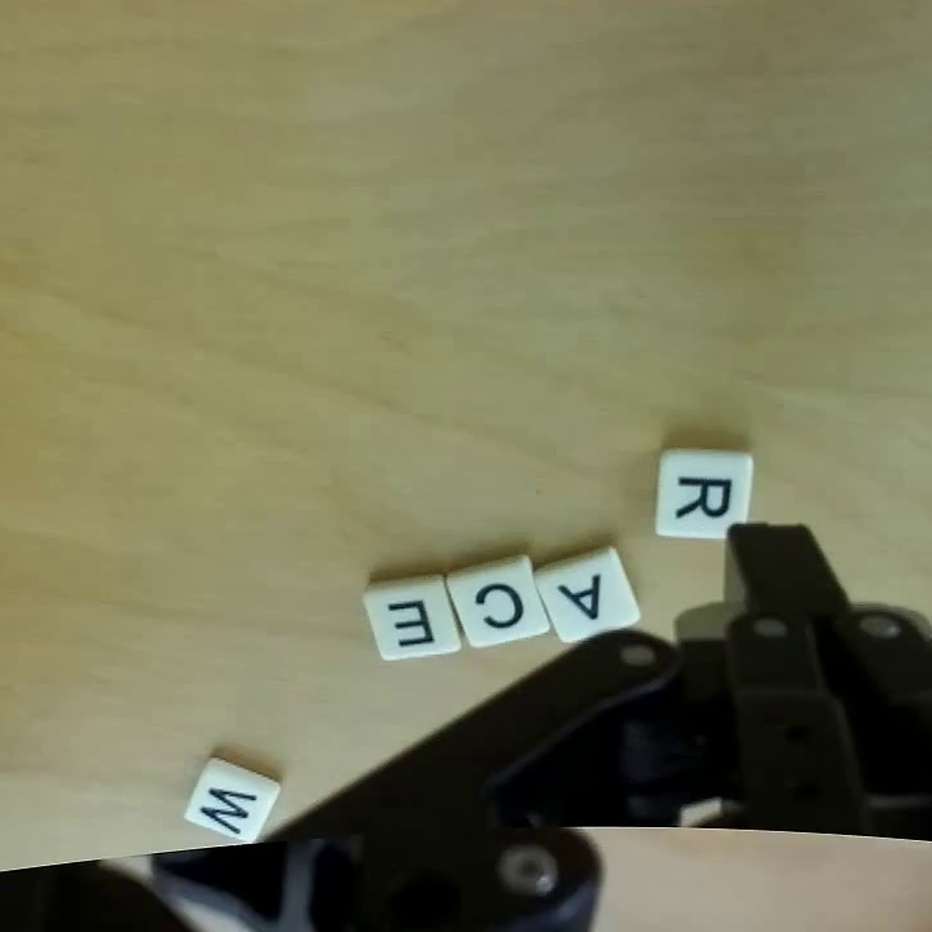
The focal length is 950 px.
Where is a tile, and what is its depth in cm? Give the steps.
Position in the image: (583, 584)
Edge pixels: (545, 608), (629, 583)
Span in pixels = √((629 − 545)² + (608 − 583)²) = 88 px
Real span ≈ 1.9 cm
Depth = focal length × real span ÷ span in pixels = 950 × 1.9 ÷ 88 = 20.5 cm
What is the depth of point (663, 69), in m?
0.167
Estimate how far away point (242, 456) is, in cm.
19.8
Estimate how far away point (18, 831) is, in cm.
24.1
